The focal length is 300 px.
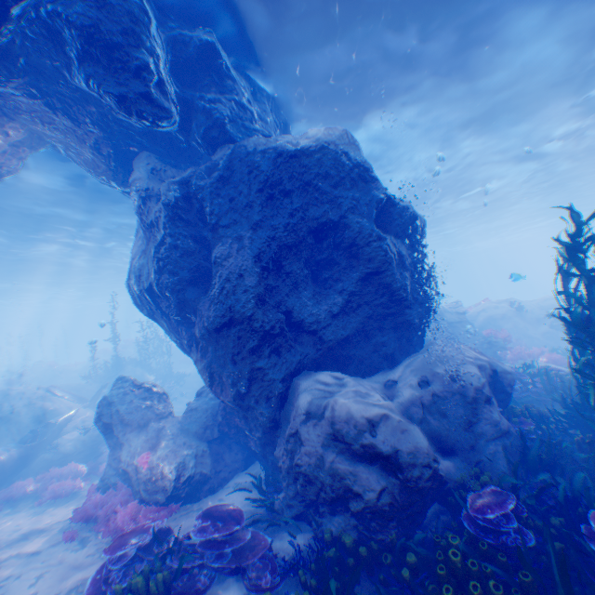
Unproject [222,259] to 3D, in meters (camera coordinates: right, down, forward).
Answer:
(-1.90, -0.96, 7.55)

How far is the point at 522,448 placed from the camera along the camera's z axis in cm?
670

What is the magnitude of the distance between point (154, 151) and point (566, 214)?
54712mm

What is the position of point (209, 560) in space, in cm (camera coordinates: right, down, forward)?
(-174, 519, 588)

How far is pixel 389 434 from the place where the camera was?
5480 millimetres

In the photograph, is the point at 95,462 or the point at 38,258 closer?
the point at 95,462

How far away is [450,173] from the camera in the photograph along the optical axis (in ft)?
67.6

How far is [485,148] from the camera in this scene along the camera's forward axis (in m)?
17.5

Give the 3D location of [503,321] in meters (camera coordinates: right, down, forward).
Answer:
(15.12, 1.74, 21.84)

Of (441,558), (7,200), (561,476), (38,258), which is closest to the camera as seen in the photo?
(441,558)

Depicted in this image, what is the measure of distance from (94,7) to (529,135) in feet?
67.2

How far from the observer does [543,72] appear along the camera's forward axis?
38.3ft

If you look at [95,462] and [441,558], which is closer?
[441,558]

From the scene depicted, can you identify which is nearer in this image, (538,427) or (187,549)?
(187,549)

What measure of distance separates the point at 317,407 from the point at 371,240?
441 centimetres

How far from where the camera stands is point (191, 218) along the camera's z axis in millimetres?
8398

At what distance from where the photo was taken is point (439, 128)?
14.6 meters

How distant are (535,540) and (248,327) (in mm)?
6575

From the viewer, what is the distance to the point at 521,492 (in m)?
6.31

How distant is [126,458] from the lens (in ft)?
28.7

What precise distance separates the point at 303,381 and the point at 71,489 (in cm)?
1106

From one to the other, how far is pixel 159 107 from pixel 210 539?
31.0 ft

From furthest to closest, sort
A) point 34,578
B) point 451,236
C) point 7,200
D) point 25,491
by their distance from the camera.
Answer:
point 451,236 > point 7,200 > point 25,491 > point 34,578
